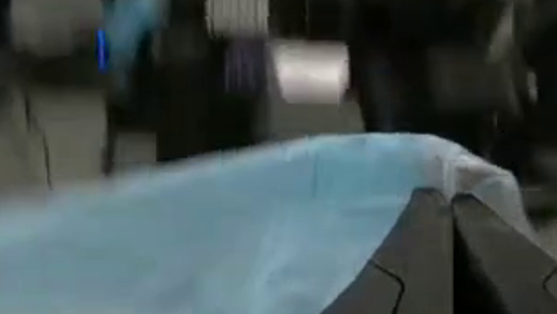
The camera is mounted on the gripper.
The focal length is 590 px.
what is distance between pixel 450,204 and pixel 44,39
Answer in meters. 1.002 meters.
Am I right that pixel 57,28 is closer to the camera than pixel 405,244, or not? No.
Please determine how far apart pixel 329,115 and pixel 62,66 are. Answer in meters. 0.466 meters.
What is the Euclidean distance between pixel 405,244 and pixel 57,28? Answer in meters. 1.036 meters.
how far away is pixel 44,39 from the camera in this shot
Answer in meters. 0.999 meters.
